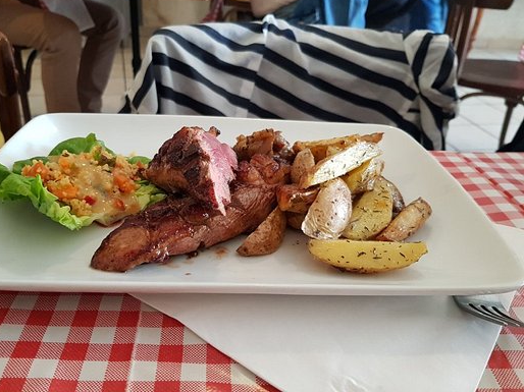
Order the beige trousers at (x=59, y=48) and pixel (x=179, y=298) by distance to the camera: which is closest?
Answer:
pixel (x=179, y=298)
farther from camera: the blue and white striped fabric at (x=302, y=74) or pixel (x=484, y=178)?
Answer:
the blue and white striped fabric at (x=302, y=74)
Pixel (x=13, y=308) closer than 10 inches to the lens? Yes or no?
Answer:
no
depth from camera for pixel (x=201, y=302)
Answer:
about 31 inches
